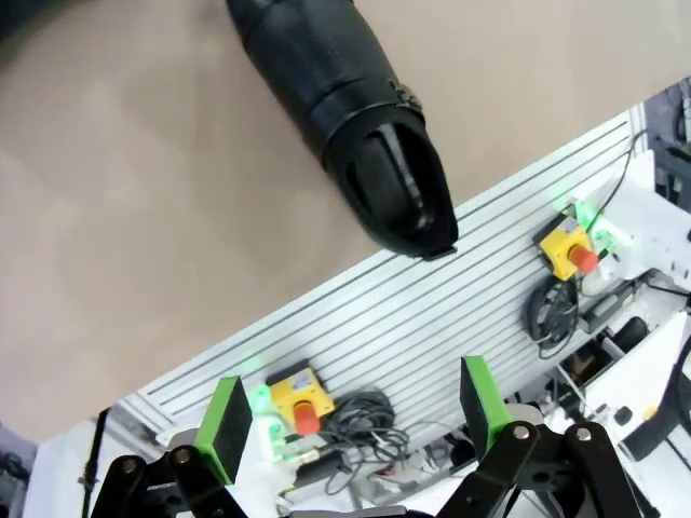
- farther-by pixel (199,242) vs pixel (97,109): 7.8 cm
- pixel (58,427) distance to camera: 37.0 cm
- pixel (544,298) depth (from camera): 65.1 cm
